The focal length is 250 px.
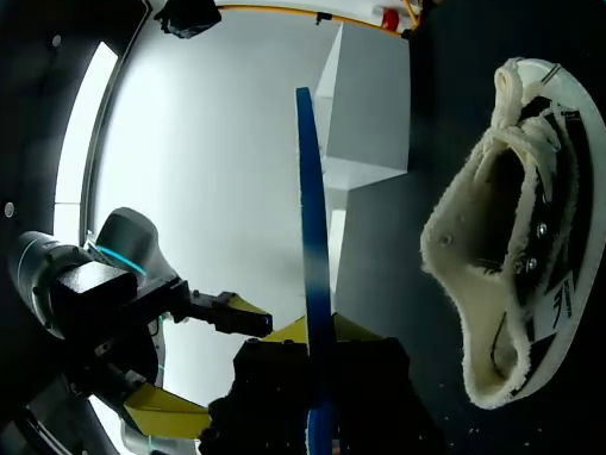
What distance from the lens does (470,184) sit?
13.3 cm

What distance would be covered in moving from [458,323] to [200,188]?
162.4 centimetres

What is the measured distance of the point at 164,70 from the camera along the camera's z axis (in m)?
1.470

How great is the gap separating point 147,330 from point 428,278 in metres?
0.318

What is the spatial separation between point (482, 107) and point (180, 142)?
1.748 meters

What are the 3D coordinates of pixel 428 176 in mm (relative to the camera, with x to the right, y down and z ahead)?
(175, -72, 320)

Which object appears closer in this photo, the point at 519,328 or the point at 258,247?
the point at 519,328

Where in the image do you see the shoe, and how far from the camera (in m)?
[525,243], 0.078 m

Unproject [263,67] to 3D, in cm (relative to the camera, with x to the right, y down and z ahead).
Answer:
(-30.4, -113.9, 152.5)

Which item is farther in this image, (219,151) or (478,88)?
(219,151)

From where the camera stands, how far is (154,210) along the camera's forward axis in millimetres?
1544

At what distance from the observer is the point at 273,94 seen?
1.545 metres

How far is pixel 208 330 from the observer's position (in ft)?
5.139

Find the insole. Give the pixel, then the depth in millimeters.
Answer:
[308, 207], 95 millimeters

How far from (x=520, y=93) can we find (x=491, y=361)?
203 mm

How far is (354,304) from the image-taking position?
59.1 centimetres

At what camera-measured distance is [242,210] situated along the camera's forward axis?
5.210 feet

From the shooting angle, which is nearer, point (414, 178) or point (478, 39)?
point (478, 39)

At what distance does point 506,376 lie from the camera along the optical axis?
12.2cm
